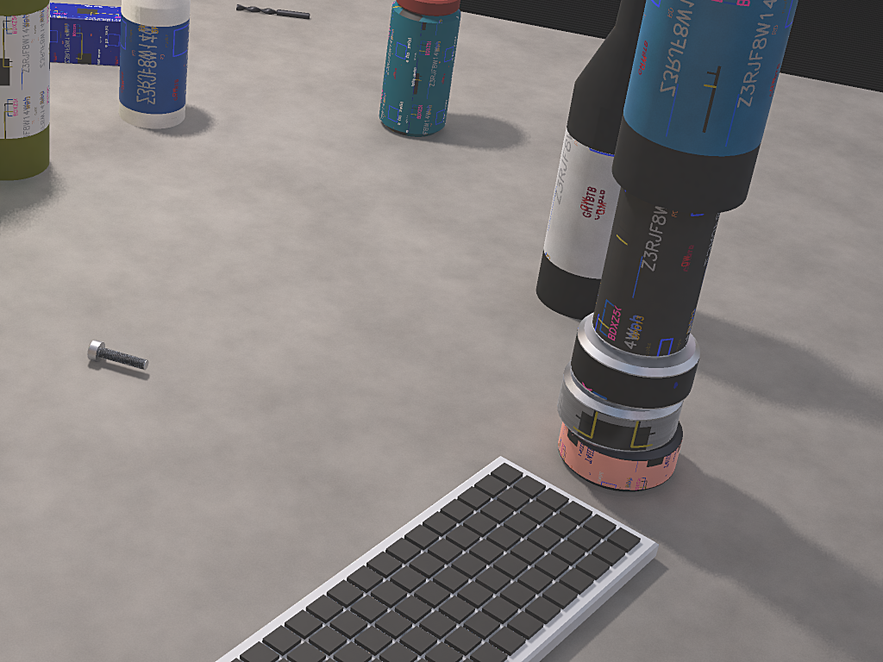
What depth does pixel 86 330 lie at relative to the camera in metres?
1.212

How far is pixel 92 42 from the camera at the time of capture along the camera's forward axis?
5.227 ft

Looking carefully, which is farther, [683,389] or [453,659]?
[683,389]

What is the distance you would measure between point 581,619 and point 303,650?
181 millimetres

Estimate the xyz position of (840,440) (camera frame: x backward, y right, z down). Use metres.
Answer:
(-1.220, 0.300, 0.082)

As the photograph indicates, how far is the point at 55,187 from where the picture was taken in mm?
1389

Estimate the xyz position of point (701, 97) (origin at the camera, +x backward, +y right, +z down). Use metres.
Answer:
(-0.960, 0.154, -0.138)

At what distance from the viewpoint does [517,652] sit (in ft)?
3.153

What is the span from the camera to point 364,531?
1059mm

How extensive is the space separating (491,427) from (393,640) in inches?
9.97

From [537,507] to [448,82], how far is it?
59.2 cm

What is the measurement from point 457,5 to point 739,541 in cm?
63.2

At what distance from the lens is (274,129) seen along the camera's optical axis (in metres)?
1.537

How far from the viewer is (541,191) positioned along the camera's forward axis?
1.501 metres

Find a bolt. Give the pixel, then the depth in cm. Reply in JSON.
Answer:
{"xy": [112, 355], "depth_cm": 117.3}

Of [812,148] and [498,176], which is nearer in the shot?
[498,176]

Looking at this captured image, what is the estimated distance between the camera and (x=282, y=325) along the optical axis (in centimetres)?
125.3

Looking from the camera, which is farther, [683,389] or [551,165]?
[551,165]
